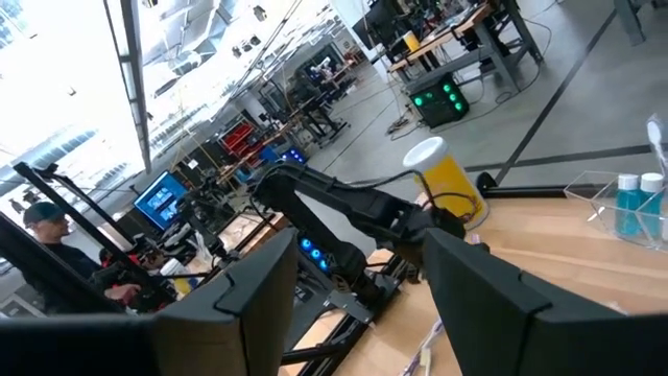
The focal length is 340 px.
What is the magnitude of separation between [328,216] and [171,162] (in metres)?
2.926

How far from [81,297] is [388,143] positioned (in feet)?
13.497

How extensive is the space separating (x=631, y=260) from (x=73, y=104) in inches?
203.92

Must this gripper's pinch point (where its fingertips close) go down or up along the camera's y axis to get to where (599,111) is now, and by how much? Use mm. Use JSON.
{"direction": "up", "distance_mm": 503}

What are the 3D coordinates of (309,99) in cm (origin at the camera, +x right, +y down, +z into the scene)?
(-37.1, -140.2, 557.6)

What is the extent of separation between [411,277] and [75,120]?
16.603ft

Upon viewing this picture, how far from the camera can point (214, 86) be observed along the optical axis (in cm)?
511.5

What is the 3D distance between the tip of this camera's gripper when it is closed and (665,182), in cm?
58.8

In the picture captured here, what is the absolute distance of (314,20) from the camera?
17.605ft

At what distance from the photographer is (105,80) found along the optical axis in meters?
3.960

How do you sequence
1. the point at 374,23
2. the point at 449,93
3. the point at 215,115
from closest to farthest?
1. the point at 449,93
2. the point at 374,23
3. the point at 215,115

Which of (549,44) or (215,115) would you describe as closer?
(549,44)

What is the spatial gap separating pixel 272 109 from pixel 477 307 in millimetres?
5601

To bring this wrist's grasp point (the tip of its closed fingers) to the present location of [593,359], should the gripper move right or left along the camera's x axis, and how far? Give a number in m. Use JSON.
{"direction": "right", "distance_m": 0.026}

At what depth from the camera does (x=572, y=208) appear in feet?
2.106

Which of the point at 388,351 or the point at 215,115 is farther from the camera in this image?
the point at 215,115

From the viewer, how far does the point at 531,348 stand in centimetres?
5.9

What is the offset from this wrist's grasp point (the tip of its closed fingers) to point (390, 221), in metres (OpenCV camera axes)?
(0.087, 0.043, 0.454)

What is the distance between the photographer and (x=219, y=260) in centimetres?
198.3

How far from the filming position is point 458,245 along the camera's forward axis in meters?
0.091

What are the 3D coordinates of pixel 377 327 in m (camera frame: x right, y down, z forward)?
(0.099, 0.311, 0.738)

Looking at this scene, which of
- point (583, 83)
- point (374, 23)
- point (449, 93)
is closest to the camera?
point (583, 83)

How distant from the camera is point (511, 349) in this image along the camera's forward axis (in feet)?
0.212

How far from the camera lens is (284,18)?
5.209 metres

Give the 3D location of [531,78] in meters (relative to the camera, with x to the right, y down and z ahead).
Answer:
(1.915, -1.016, 3.222)

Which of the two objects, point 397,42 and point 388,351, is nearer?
point 388,351

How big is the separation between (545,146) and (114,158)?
203.16 inches
